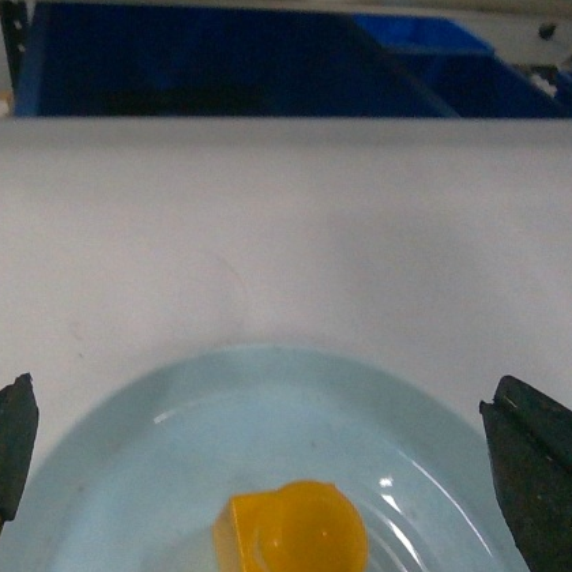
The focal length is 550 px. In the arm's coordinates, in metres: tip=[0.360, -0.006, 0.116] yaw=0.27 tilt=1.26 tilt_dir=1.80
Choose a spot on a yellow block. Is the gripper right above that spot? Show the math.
Yellow block: pixel (293, 542)
Going straight down, the gripper lands at: (219, 514)
Gap right in the picture ≈ 0.015 m
Gap up in the picture ≈ -0.011 m
Picture right, in the arm's axes = (cos(yaw), sin(yaw)) = (cos(0.27), sin(0.27)) = (0.964, 0.267)
Picture up, in the arm's axes = (-sin(yaw), cos(yaw)) = (-0.267, 0.964)
Move = gap right × picture right + gap up × picture up = 0.015 × (0.964, 0.267) + (-0.011) × (-0.267, 0.964) = (0.017, -0.007) m
Goal = tip + move = (0.360, -0.006) + (0.017, -0.007) = (0.377, -0.013) m
Distance to move = √(0.017² + (-0.007)²) = 0.018 m
Lined up (within 0.02 m)? 0.018 < 0.02, so yes
